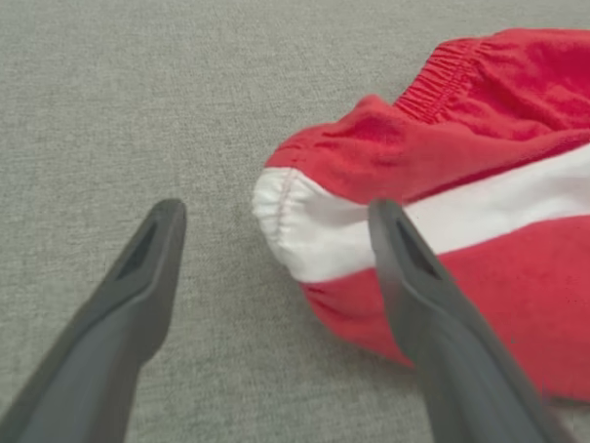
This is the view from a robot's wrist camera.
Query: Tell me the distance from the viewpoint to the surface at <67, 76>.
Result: 22.1 centimetres
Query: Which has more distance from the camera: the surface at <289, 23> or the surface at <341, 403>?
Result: the surface at <289, 23>
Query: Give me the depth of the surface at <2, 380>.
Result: 13.7 centimetres
